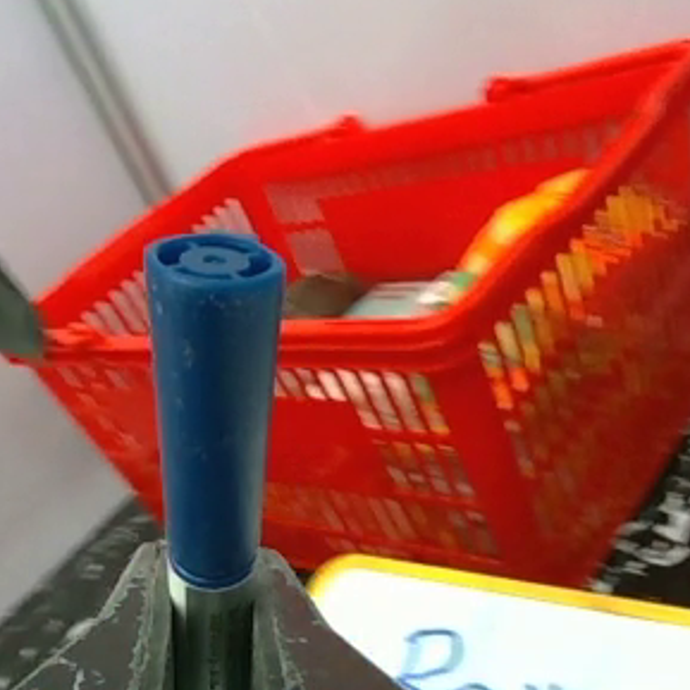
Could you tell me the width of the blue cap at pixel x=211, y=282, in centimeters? I'd say 1.1 centimeters.
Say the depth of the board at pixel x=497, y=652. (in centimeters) Somewhere near 32.1 centimeters.
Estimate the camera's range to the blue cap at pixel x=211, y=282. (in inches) Looks like 3.3 inches.
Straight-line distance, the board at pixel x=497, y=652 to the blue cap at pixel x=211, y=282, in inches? Estimated: 10.6 inches.
